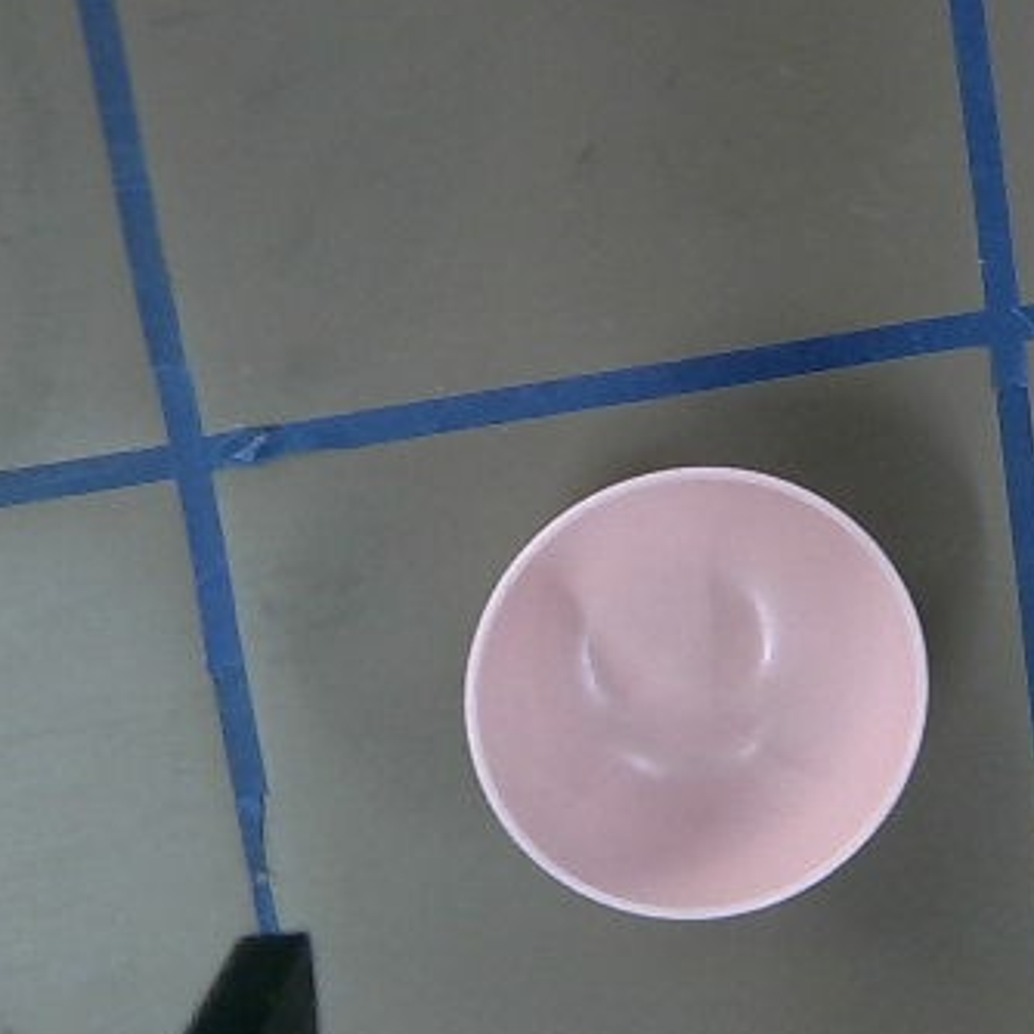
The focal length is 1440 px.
> From this photo, how wide is the small deep pink bowl?
Side to side, the width of the small deep pink bowl is about 116 millimeters.
> Tell me how far into the scene the small deep pink bowl sits, measured from the camera.
The camera depth at the small deep pink bowl is 393 millimeters.
